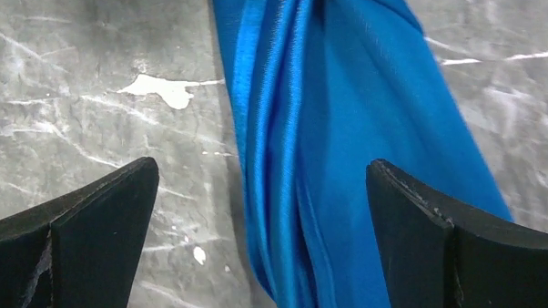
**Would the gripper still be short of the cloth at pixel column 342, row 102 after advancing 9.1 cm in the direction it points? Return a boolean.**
False

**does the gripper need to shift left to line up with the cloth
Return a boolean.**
False

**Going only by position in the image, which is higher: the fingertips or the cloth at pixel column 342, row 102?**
The cloth at pixel column 342, row 102

